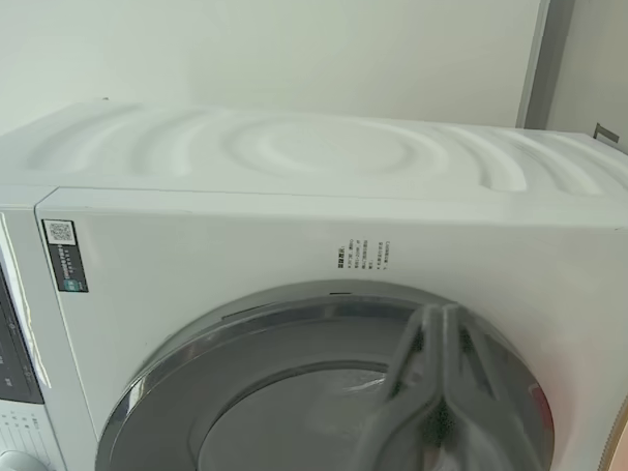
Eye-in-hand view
The spot at (107, 258) has a depth from the camera of 442 millimetres.
Between the spot at (130, 75) and the spot at (231, 261), the lens is nearest to the spot at (231, 261).
The depth of the spot at (357, 225) is 437 millimetres.
The range from the camera to the spot at (189, 299) is 458 millimetres.
Along the camera's viewing axis, the spot at (246, 8) is 939 millimetres out.
